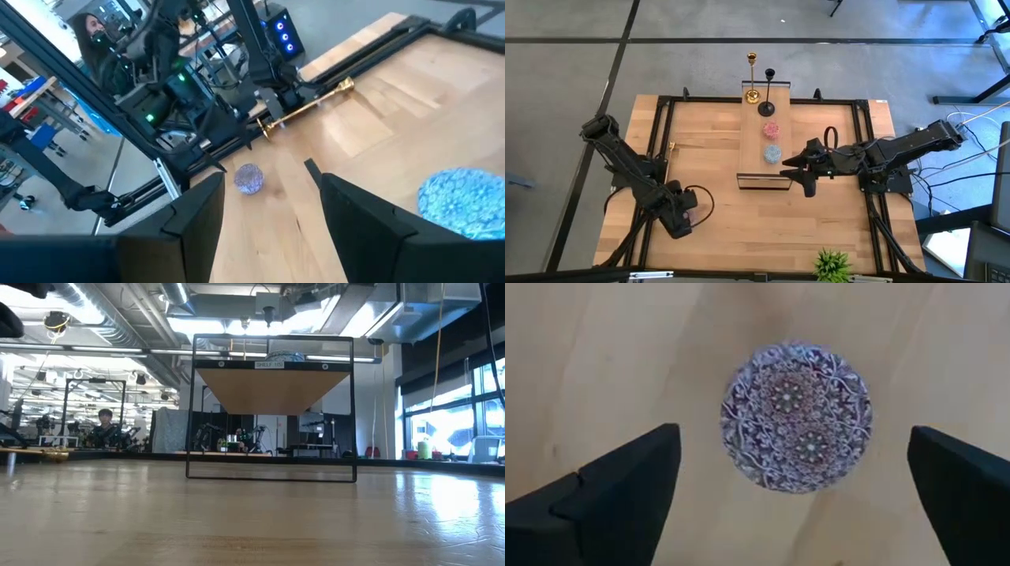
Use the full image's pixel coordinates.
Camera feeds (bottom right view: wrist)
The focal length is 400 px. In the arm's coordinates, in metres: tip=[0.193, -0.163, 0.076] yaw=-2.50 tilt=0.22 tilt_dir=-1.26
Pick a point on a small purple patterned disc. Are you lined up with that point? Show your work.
Small purple patterned disc: at (797, 414)
Going straight down, the gripper lands at: (772, 402)
Gap right in the picture ≈ 0.010 m
Gap up in the picture ≈ -0.005 m
Picture right, in the arm's axes = (cos(yaw), sin(yaw)) = (cos(-2.50), sin(-2.50)) = (-0.801, -0.598)
Picture up, in the arm's axes = (-sin(yaw), cos(yaw)) = (0.598, -0.801)
Move = gap right · picture right + gap up · picture up = 0.010 · (-0.801, -0.598) + (-0.005) · (0.598, -0.801) = (-0.011, -0.002) m
New position = tip + move = (0.193, -0.163) + (-0.011, -0.002) = (0.182, -0.165) m
Length of the move = √((-0.011)² + (-0.002)²) = 0.011 m
Lined up (within 0.02 m)? 0.011 < 0.02, so yes
